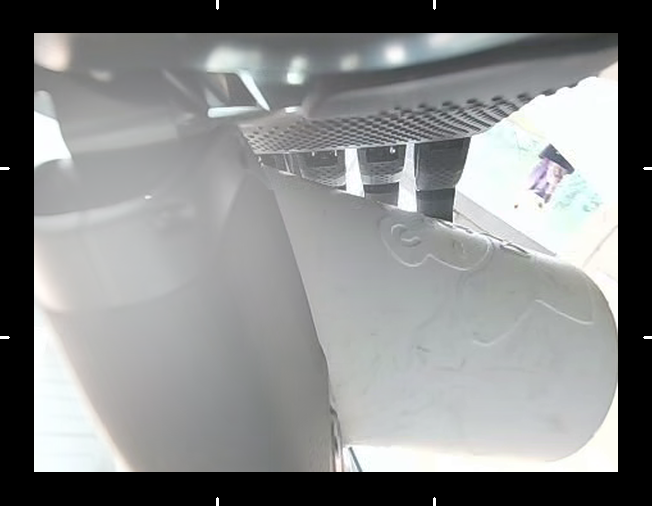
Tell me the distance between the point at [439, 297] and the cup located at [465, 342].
Close to 1.0 cm.
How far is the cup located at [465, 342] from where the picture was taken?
Depth: 7.5 cm.
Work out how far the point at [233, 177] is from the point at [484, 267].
roughly 5.4 cm
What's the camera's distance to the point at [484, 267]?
It's 7.9 cm away.
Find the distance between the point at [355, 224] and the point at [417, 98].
I get 3.0 cm.
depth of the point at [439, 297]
I'd estimate 7.6 cm.
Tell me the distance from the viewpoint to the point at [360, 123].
Approximately 7.6 cm.
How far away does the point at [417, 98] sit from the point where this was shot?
5.6 cm, roughly.
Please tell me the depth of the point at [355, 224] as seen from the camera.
Depth: 8.0 cm.
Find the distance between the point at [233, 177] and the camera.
Depth: 5.6 cm.
